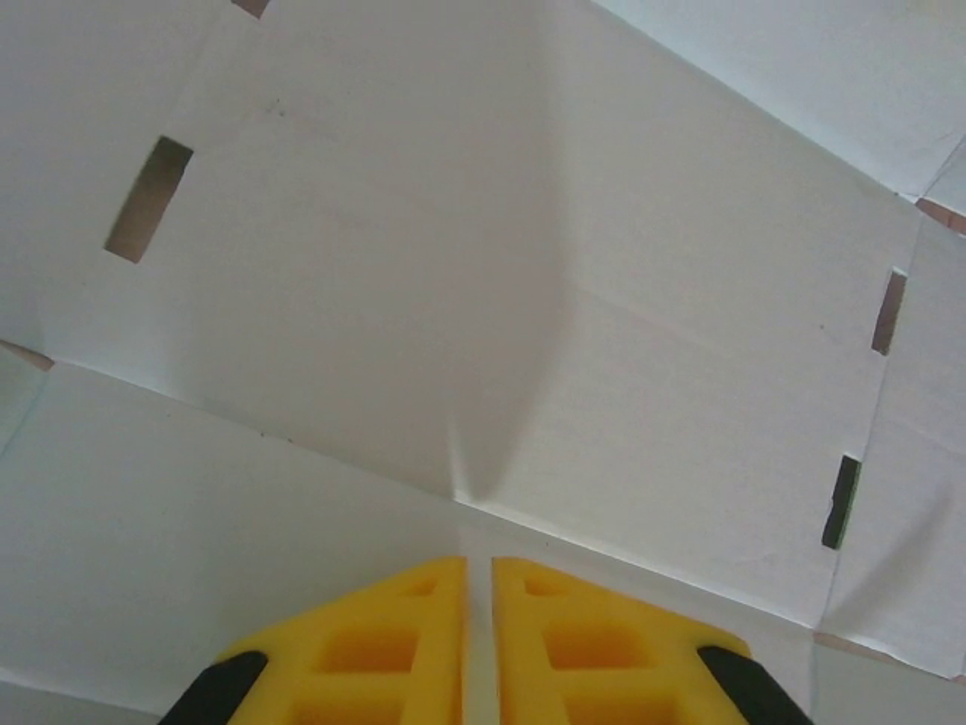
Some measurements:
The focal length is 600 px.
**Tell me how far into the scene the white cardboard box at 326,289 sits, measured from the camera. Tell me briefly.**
It's roughly 96 millimeters from the lens.

